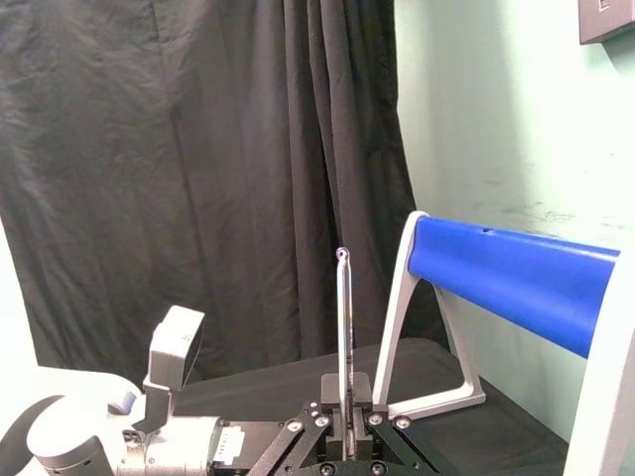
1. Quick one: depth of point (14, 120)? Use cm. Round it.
124 centimetres.
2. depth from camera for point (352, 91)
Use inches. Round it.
34 inches.
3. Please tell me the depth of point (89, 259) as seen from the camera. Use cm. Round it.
128 centimetres.
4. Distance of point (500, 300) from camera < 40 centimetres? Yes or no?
Yes.
